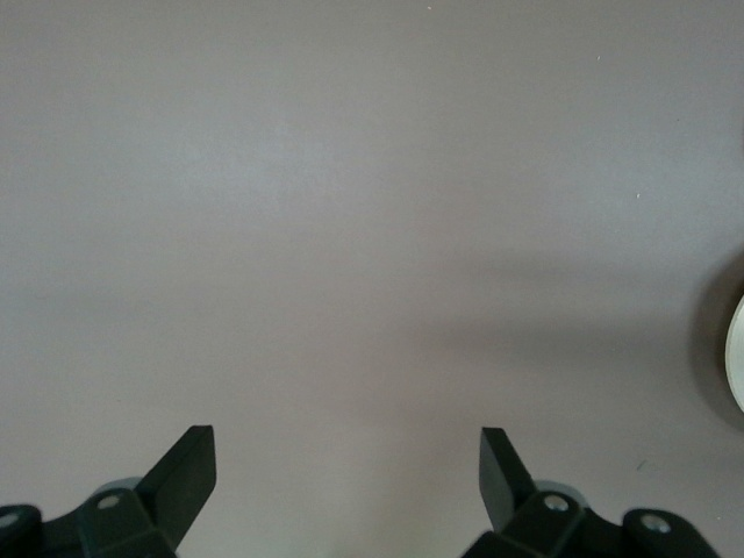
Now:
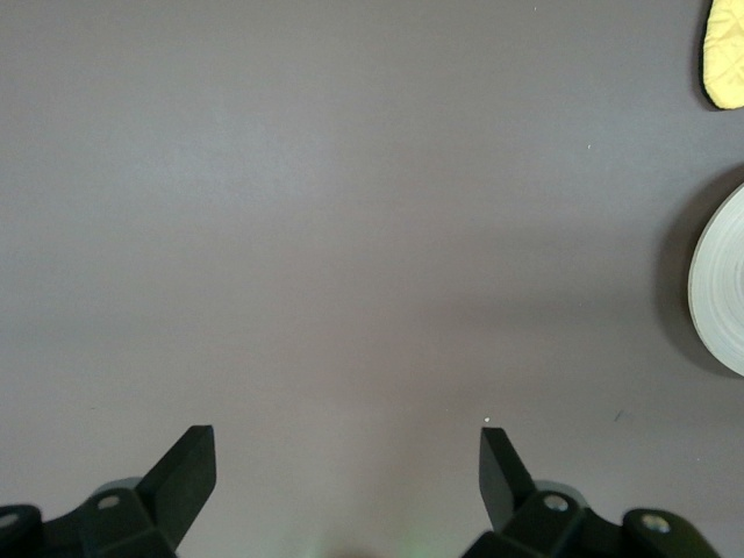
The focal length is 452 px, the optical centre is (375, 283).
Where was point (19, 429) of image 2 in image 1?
[43, 413]
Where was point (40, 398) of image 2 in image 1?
[68, 384]
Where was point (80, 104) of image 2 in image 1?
[146, 104]
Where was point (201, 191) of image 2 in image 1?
[252, 199]
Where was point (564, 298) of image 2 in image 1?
[598, 341]
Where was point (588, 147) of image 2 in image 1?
[637, 195]
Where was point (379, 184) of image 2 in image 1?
[427, 210]
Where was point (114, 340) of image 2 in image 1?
[148, 335]
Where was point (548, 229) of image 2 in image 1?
[589, 272]
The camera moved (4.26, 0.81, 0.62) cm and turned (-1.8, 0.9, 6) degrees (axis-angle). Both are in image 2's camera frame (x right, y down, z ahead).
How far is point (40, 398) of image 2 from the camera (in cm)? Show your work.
Match in image 1: (68, 384)
Lens distortion: small
Corrected for the turn = (68, 384) rotated by (1.8, -0.9, -6) degrees = (72, 402)
Shift in x = 72 - 40 = 32 px
Pixels from centre = 72 - 375 = -303 px
Depth = (focal length · move right - pixels from centre · move ahead) / shift = (452 · 4.26 - (-303) · 0.62) / 32 = (1925.52 - (-187.86)) / 32 = 2113.38 / 32 = 66.0 cm
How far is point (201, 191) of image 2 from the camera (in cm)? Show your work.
Match in image 1: (252, 199)
Lens distortion: small
Corrected for the turn = (252, 199) rotated by (1.8, -0.9, -6) degrees = (235, 198)
Shift in x = 235 - 201 = 34 px
Pixels from centre = 235 - 375 = -140 px
Depth = (focal length · move right - pixels from centre · move ahead) / shift = (452 · 4.26 - (-140) · 0.62) / 34 = (1925.52 - (-86.8)) / 34 = 2012.32 / 34 = 59.2 cm
